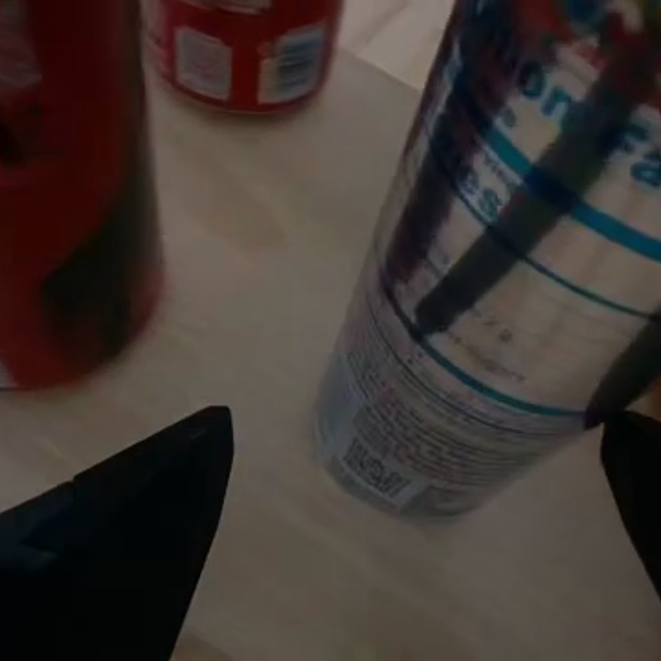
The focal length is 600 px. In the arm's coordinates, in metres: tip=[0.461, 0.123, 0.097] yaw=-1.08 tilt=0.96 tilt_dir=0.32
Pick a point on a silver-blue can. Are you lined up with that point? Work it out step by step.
Silver-blue can: at (549, 239)
Going straight down, the gripper lands at: (425, 439)
Gap right in the image ≈ -0.002 m
Gap up in the image ≈ 0.001 m
Image right, in the arm's axes = (cos(yaw), sin(yaw)) = (cos(-1.08), sin(-1.08)) = (0.471, -0.882)
Image up, in the arm's axes = (-sin(yaw), cos(yaw)) = (0.882, 0.471)
Move = gap right · image right + gap up · image up = -0.002 · (0.471, -0.882) + 0.001 · (0.882, 0.471) = (0.000, 0.002) m
Target = tip + move = (0.461, 0.123) + (0.000, 0.002) = (0.461, 0.125) m
Length of the move = √(0.000² + 0.002²) = 0.002 m
Lined up (within 0.02 m)? 0.002 < 0.02, so yes
